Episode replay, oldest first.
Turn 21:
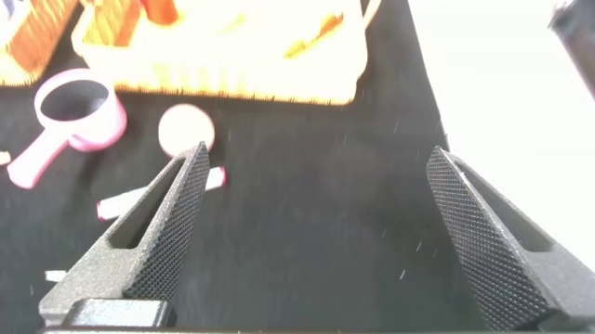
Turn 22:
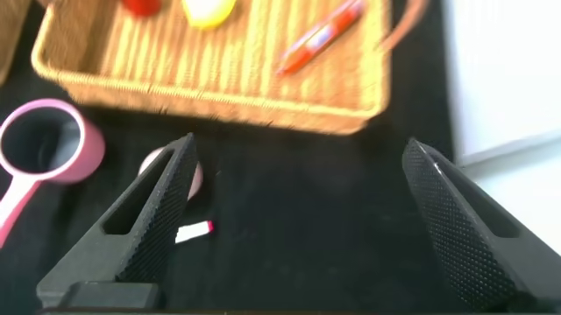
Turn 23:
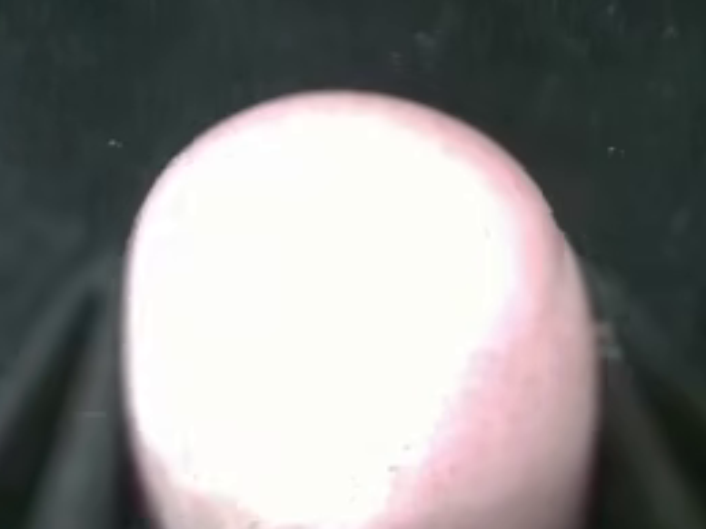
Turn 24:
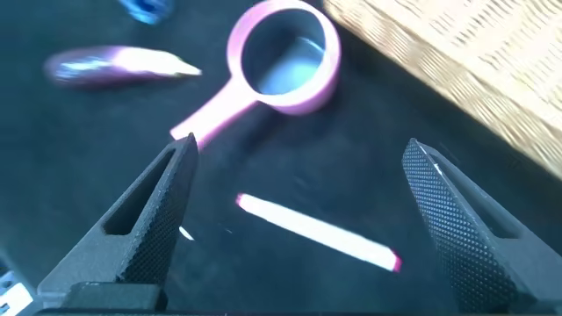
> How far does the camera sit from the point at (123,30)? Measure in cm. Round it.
34 centimetres
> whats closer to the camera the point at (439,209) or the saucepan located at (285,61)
the point at (439,209)
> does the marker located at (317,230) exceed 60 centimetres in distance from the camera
no
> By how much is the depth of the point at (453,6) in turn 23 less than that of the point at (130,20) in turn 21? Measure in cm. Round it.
38 centimetres
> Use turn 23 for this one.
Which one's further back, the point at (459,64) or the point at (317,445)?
the point at (459,64)
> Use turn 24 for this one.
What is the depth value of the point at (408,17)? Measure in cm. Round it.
20 centimetres
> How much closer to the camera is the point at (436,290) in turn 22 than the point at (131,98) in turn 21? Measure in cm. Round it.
9 centimetres
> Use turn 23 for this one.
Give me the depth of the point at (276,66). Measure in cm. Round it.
12 centimetres
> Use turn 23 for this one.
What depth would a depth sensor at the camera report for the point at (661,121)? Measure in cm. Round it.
12 centimetres
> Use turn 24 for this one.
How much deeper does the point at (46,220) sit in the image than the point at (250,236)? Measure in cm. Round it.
6 centimetres
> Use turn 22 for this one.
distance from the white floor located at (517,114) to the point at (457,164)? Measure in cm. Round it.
9 centimetres
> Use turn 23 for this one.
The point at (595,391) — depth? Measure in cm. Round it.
11 centimetres
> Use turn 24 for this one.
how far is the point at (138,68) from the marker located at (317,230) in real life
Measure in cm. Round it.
25 centimetres
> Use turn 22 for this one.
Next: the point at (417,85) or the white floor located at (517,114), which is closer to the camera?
the white floor located at (517,114)
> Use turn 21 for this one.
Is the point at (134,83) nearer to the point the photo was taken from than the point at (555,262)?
no
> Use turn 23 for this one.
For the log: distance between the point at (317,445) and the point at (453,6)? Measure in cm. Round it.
6 centimetres
